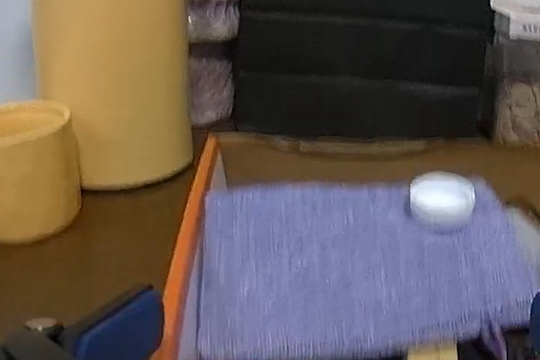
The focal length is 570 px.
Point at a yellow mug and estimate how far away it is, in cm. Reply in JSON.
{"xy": [7, 172], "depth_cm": 32.8}
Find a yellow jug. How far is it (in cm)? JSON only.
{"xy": [113, 36], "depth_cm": 40.2}
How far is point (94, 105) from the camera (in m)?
0.410
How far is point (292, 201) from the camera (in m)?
0.266
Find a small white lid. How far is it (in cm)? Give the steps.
Location: (443, 202)
Opposite edges: (409, 200), (476, 200)
Size in pixels = 476 − 409 = 67 px
True size ≈ 3.1 cm
Distance from the camera = focal length × true size ÷ size in pixels = 570 × 3.1 ÷ 67 = 26.4 cm
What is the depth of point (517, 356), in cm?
21.3
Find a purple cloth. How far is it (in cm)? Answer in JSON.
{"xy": [356, 270], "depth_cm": 23.3}
